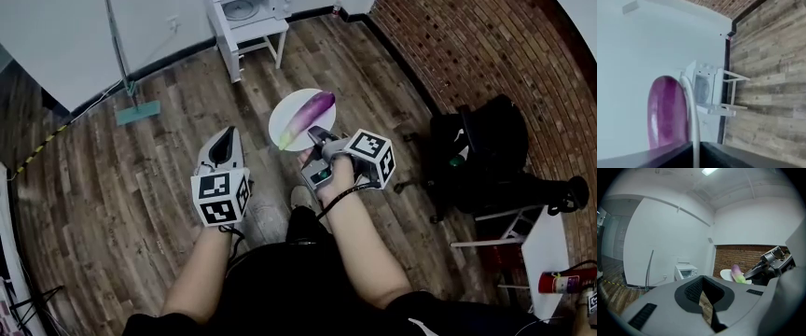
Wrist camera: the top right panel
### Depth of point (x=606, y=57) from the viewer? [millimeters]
Close to 1021 millimeters.

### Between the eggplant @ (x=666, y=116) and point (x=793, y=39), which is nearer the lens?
Closer: the eggplant @ (x=666, y=116)

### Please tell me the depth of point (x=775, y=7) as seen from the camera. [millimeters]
About 987 millimeters.

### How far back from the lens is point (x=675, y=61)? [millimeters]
Point (x=675, y=61) sits about 1347 millimeters away.

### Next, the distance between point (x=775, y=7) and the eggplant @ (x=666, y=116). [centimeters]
Close to 151.8 centimeters.

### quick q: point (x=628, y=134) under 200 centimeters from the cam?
yes

